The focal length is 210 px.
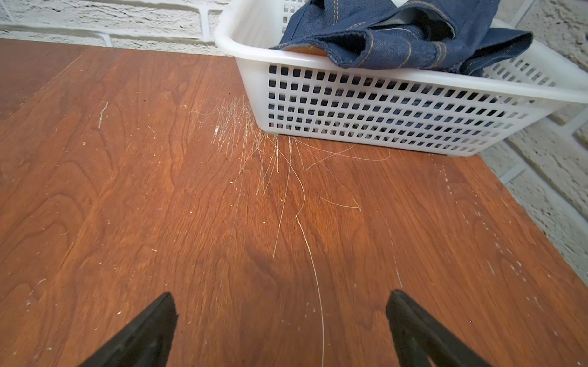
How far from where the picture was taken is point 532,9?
29.2cm

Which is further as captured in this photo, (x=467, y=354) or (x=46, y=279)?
(x=46, y=279)

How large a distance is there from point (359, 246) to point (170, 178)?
0.184m

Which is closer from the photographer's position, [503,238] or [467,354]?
[467,354]

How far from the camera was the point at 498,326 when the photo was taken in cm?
16.4

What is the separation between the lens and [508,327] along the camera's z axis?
0.165m

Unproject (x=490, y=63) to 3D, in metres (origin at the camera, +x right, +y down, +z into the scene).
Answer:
(0.204, -0.118, 0.231)

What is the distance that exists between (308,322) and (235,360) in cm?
5.1

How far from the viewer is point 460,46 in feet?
0.604

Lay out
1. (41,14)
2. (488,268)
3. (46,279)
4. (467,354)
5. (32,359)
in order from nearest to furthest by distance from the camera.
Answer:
(467,354) < (32,359) < (46,279) < (488,268) < (41,14)

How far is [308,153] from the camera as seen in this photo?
0.242m

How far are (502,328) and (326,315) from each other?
0.426ft

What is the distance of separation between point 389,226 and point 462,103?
0.434ft

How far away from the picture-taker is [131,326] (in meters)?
0.069

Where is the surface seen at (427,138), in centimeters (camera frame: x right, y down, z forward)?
(15.2, -4.9, 25.1)

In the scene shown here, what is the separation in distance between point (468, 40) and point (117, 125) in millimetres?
366

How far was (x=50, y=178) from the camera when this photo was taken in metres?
0.187

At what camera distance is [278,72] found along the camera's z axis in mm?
182

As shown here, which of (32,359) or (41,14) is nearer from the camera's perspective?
(32,359)

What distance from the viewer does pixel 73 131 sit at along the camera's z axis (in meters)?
0.222

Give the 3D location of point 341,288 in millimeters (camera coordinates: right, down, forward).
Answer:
(36, 74, 164)

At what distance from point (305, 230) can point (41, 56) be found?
0.460 metres

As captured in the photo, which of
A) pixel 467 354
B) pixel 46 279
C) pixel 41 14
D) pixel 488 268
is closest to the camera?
pixel 467 354
